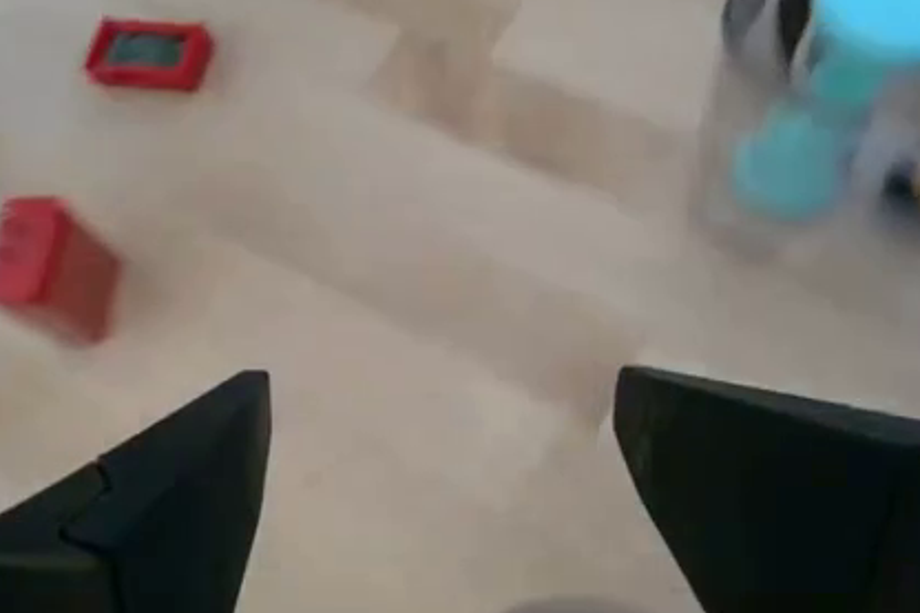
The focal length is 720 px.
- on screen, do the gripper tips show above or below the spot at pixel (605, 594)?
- The gripper tips appear above the spot at pixel (605, 594) in the shot.
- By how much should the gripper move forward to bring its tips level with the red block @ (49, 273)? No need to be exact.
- The red block @ (49, 273): 0.18 m.
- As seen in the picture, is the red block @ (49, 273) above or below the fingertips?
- In the picture, the red block @ (49, 273) is above the fingertips.
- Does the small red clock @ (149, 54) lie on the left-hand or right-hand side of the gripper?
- I'd say left.
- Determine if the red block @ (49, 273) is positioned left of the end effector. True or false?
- true
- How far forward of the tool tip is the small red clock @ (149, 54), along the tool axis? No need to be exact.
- Looks like 0.30 m.
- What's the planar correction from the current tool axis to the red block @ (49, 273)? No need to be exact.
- Go 0.15 m left and 0.04 m down.
